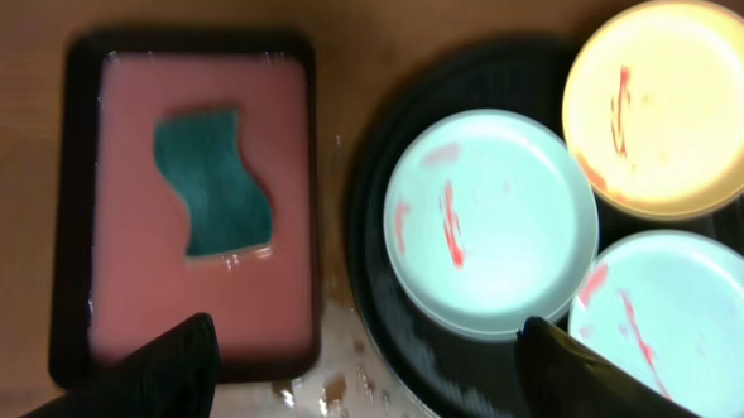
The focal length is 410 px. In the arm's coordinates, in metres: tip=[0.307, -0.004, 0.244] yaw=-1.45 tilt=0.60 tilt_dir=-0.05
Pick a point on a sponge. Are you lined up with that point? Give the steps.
Sponge: at (197, 159)
Where the gripper would land if it went straight down: (332, 272)
Offset right in the picture ~ -0.105 m
Offset up in the picture ~ 0.086 m
Picture right, in the arm's axes = (cos(yaw), sin(yaw)) = (cos(-1.45), sin(-1.45)) = (0.121, -0.993)
Picture up, in the arm's axes = (-sin(yaw), cos(yaw)) = (0.993, 0.121)
Move = offset right * picture right + offset up * picture up = -0.105 * (0.121, -0.993) + 0.086 * (0.993, 0.121) = (0.073, 0.115) m
New position = tip + move = (0.307, -0.004) + (0.073, 0.115) = (0.380, 0.111) m
Distance to move = sqrt(0.073**2 + 0.115**2) = 0.136 m
Lined up (within 0.02 m)? 0.136 >= 0.02, so no
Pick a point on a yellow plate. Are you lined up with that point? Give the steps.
Yellow plate: at (666, 107)
Where the gripper would land if it went straight down: (332, 272)
Offset right in the picture ~ 0.295 m
Offset up in the picture ~ 0.149 m
Picture right, in the arm's axes = (cos(yaw), sin(yaw)) = (cos(-1.45), sin(-1.45)) = (0.121, -0.993)
Picture up, in the arm's axes = (-sin(yaw), cos(yaw)) = (0.993, 0.121)
Move = offset right * picture right + offset up * picture up = 0.295 * (0.121, -0.993) + 0.149 * (0.993, 0.121) = (0.184, -0.275) m
New position = tip + move = (0.307, -0.004) + (0.184, -0.275) = (0.491, -0.279) m
Distance to move = sqrt(0.184**2 + (-0.275)**2) = 0.331 m
Lined up (within 0.02 m)? 0.331 >= 0.02, so no
